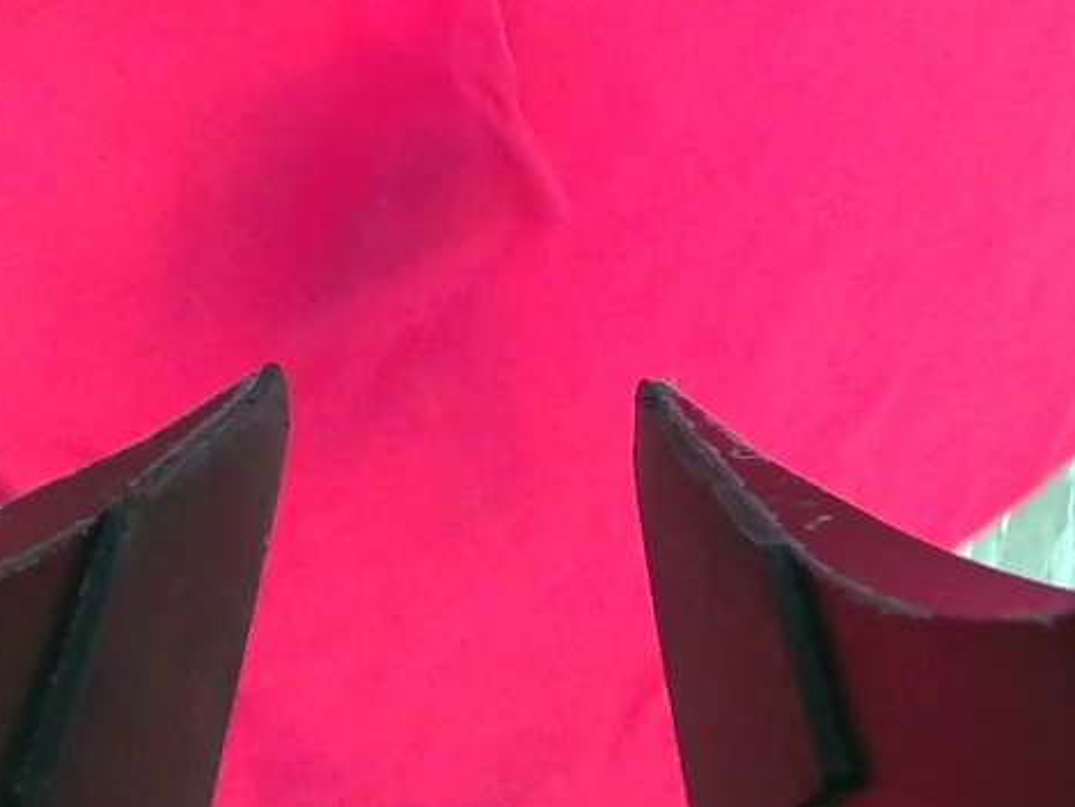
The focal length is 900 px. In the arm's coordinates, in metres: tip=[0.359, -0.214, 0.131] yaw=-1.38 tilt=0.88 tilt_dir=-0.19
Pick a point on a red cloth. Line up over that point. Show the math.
Red cloth: at (484, 79)
Where the gripper would land: (313, 323)
Error right in the image ≈ 0.051 m
Error up in the image ≈ 0.071 m
Image right, in the arm's axes = (cos(yaw), sin(yaw)) = (cos(-1.38), sin(-1.38)) = (0.190, -0.982)
Image up, in the arm's axes = (-sin(yaw), cos(yaw)) = (0.982, 0.190)
Move = error right × image right + error up × image up = 0.051 × (0.190, -0.982) + 0.071 × (0.982, 0.190) = (0.079, -0.037) m
Target = tip + move = (0.359, -0.214) + (0.079, -0.037) = (0.438, -0.251) m
Distance to move = √(0.079² + (-0.037)²) = 0.087 m
Lined up to begin with (within 0.02 m)? 0.087 ≥ 0.02, so no
